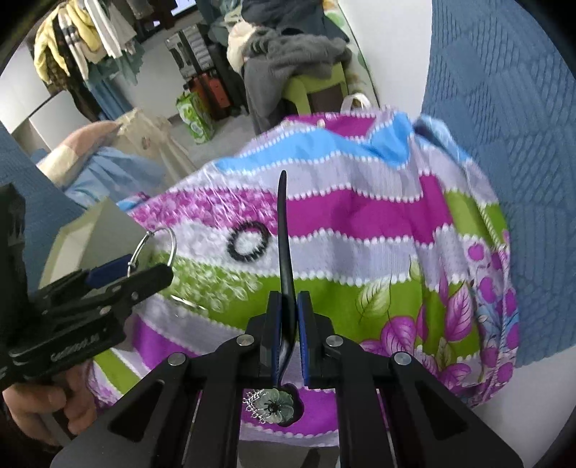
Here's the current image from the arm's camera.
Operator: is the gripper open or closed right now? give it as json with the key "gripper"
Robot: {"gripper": "closed"}
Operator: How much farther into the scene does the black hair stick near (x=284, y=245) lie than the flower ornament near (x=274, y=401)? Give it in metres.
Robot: 0.047
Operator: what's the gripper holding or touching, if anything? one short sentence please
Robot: it's holding a long, thin black stick between its fingertips.
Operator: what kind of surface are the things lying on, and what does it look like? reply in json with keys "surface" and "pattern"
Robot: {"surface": "fabric cover", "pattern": "purple, green, grey and blue bands with scalloped edges and flowers"}
